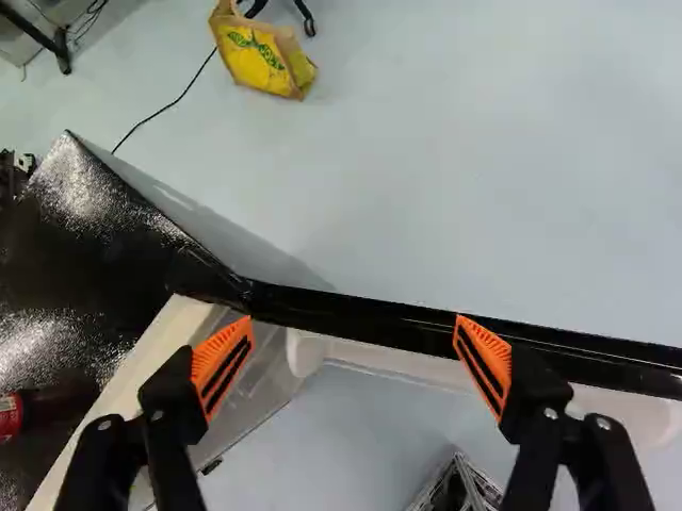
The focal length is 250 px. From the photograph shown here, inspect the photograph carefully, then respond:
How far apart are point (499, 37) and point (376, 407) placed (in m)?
1.712

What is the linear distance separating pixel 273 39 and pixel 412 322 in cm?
137.5

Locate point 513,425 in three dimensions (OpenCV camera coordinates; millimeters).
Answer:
(74, 73, 115)

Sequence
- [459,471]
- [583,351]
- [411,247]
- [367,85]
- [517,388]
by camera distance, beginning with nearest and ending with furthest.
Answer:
[517,388] → [583,351] → [459,471] → [411,247] → [367,85]

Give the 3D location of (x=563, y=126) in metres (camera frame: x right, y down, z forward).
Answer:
(0.868, -0.574, 1.030)

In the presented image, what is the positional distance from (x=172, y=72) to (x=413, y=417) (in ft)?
7.381

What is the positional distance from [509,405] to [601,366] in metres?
0.146

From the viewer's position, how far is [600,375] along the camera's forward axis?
0.194m

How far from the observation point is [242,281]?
0.254 meters

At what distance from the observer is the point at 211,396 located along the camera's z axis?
0.430 feet

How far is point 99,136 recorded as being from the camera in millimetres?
1530

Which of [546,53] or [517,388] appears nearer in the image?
[517,388]

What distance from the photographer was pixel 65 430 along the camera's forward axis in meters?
0.272

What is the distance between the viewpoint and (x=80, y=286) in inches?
11.90

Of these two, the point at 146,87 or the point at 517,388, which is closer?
the point at 517,388

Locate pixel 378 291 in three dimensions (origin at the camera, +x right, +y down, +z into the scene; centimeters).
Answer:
(10.9, 10.3, 103.3)

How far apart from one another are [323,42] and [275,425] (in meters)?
1.854

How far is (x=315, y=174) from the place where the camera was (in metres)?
1.197

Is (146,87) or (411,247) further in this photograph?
(146,87)

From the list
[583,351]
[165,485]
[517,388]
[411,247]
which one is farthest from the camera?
[411,247]

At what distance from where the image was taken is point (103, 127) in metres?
1.538

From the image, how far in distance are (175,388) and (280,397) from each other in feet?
2.757

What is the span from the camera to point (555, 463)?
0.087 m
